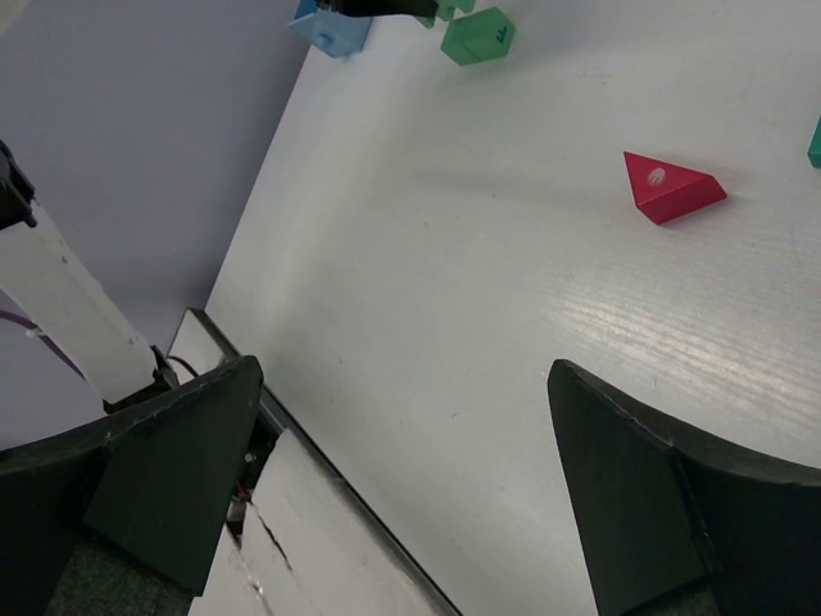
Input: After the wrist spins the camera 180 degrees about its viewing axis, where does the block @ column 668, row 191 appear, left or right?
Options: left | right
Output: left
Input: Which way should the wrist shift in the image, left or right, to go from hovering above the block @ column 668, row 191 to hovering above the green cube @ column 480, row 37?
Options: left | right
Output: left
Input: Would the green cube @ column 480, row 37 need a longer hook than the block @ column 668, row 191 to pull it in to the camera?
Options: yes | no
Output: yes
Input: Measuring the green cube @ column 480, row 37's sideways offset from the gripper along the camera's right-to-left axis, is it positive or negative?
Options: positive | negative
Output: negative
